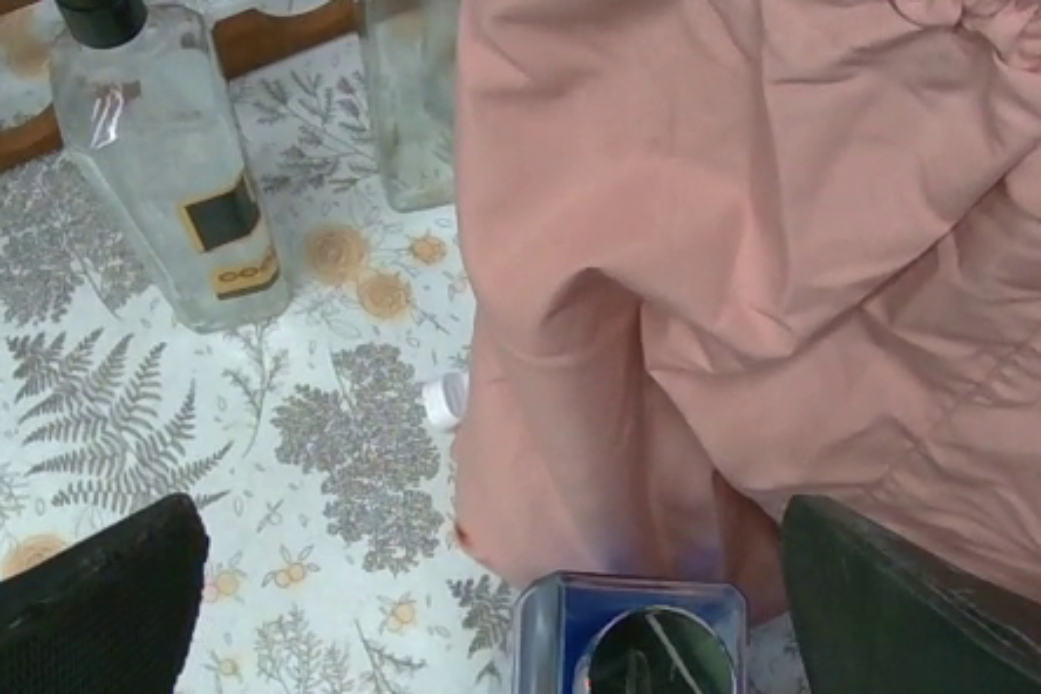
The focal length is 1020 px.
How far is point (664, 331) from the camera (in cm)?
35.9
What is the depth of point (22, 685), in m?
0.09
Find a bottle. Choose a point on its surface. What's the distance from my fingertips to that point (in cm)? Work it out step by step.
Where the fingertips would meet: at (496, 516), depth ≈ 14.9 cm
Bottle: at (137, 73), depth ≈ 38.4 cm
Forward = object depth - fingertip depth = 38.4 - 14.9 = 23.5 cm
Right of the fingertips ≈ -13.8 cm
Down from the fingertips ≈ -13.9 cm
Total distance = sqrt(forward^2 + right^2 + down^2) = sqrt(23.5^2 + (-13.8)^2 + (-13.9)^2) = 30.6 cm
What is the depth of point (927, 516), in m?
0.38
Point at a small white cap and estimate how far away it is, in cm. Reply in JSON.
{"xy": [439, 385], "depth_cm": 54.2}
